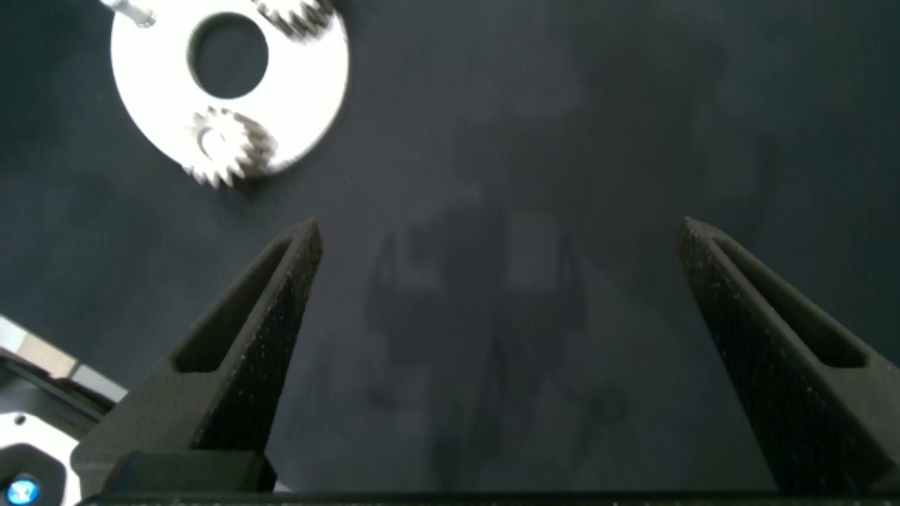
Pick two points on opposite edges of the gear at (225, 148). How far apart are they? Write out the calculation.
Actual size: about 4.1 cm
Endpoints: (197, 145), (271, 153)
Size in the image = sqrt((271 - 197)^2 + (153 - 145)^2) = 74 px
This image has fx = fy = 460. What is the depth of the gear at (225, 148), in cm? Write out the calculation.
Distance from the camera = focal length * actual size / size in the image = 460 * 4.1 / 74 = 25.5 cm
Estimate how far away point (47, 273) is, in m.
0.29
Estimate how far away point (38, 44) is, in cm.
27.6
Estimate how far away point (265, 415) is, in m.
0.09
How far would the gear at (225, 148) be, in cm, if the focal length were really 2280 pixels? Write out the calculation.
Distance from the camera = focal length * actual size / size in the image = 2280 * 4.1 / 74 = 126.3 cm
